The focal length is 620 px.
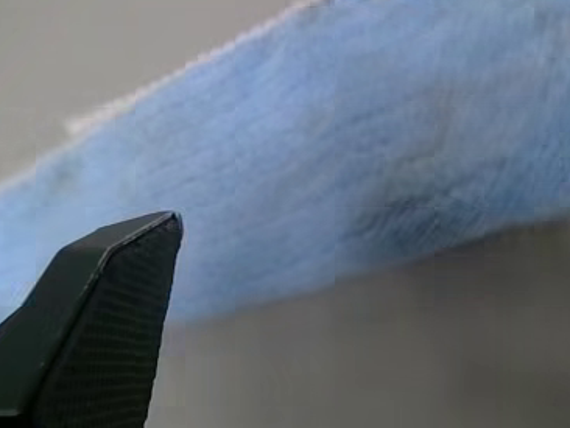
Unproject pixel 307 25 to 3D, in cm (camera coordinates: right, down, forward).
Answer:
(0.8, -6.1, 19.6)

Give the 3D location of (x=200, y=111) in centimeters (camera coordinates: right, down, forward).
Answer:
(-3.0, -3.7, 22.3)

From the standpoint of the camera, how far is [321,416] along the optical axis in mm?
140

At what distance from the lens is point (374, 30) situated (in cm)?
17.0

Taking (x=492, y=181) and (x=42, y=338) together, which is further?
(x=492, y=181)

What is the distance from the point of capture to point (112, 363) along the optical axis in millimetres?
76

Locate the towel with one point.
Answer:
(460, 120)

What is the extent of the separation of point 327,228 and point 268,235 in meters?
0.022

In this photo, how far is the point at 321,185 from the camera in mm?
162

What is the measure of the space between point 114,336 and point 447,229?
3.18 inches

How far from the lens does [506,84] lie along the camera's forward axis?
13.1cm

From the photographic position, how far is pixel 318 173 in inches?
6.49

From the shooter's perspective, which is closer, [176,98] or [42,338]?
[42,338]

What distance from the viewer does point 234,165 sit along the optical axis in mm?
195

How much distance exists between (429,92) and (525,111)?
2.7cm

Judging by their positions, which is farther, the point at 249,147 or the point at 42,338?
the point at 249,147

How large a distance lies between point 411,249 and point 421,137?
0.088ft

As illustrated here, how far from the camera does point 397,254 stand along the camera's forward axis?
5.52 inches
